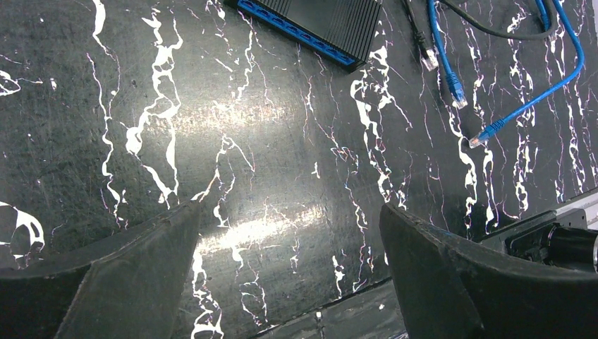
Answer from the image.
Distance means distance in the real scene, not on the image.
How far is pixel (106, 78) away from pixel (496, 109)? Best guess: 45.9 cm.
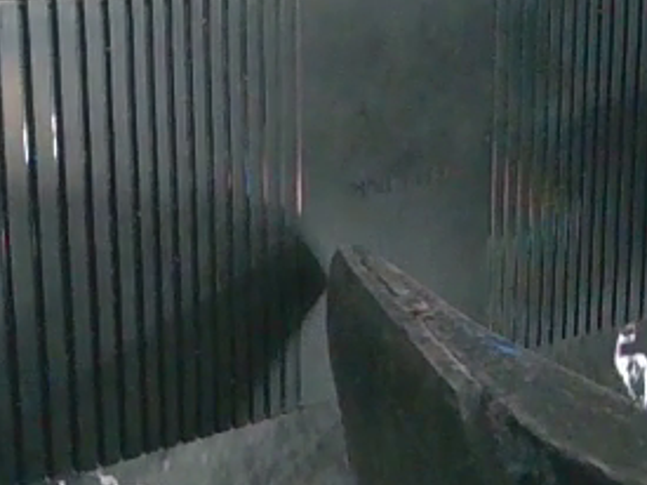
How far is pixel (130, 10) away from pixel (638, 290)? Best guess: 11.6 cm.
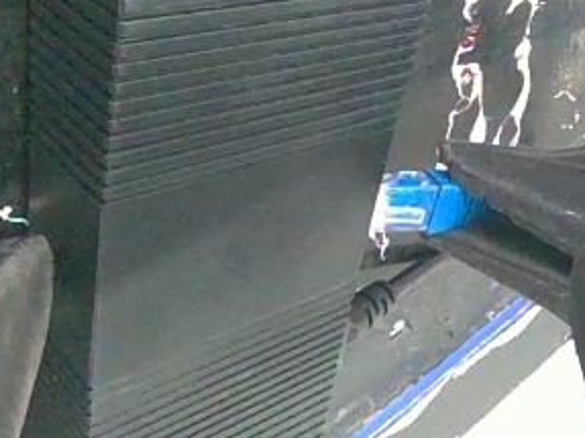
How far is pixel (298, 296) away from pixel (172, 84)? Best guess: 6.4 cm.
